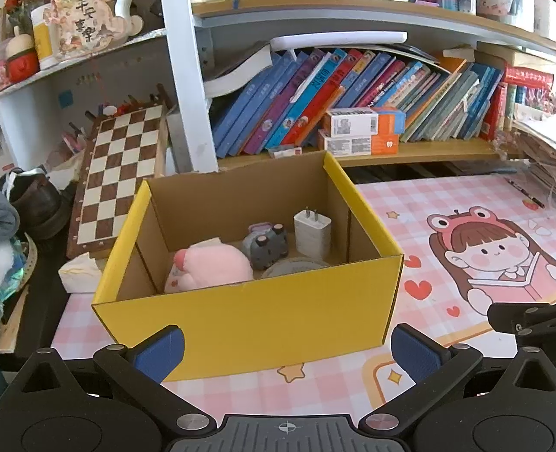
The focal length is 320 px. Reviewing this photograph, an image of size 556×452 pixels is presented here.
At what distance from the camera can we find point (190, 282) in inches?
11.56

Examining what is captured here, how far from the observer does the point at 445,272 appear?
0.36 meters

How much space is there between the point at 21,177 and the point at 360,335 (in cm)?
53.3

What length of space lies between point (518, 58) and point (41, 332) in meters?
1.01

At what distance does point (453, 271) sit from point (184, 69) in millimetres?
460

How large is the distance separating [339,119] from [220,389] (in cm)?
44.7

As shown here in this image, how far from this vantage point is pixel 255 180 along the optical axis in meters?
0.40

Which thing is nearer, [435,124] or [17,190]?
[17,190]

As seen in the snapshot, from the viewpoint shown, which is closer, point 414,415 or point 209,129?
point 414,415

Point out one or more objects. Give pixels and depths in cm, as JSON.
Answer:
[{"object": "yellow cardboard box", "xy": [245, 332], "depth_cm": 24.0}, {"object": "white charger plug", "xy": [312, 232], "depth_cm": 37.9}, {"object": "chessboard", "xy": [119, 176], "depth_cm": 44.9}, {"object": "grey toy", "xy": [266, 243], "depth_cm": 37.4}, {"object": "pink plush toy", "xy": [206, 269], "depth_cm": 29.8}]

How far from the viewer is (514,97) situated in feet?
2.05

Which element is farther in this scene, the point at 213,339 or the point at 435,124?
the point at 435,124

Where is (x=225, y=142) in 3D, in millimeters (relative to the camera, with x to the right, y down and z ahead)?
(-97, -155, 579)

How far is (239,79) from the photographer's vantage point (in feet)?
1.57

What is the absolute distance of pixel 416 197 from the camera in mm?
510

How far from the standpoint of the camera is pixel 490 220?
441mm

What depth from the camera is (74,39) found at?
358mm

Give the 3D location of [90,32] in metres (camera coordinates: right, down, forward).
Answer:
(-0.278, -0.293, 0.355)
